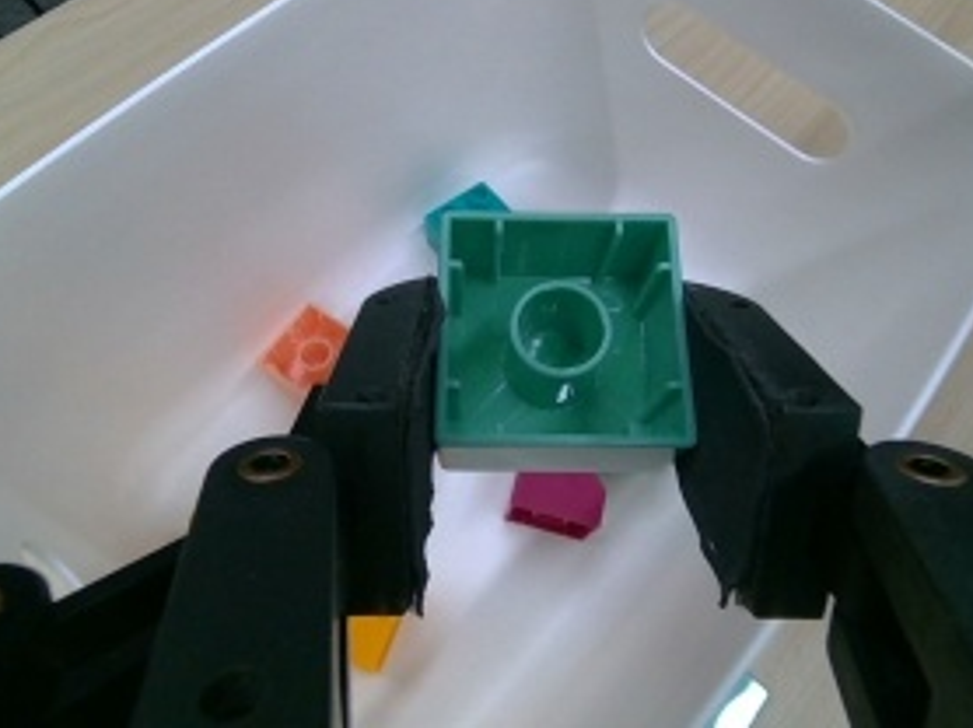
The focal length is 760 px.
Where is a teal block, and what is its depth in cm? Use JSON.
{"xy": [579, 323], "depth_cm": 9.2}
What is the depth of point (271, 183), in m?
0.246
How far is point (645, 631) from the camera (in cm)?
27.0
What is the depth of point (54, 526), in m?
0.207
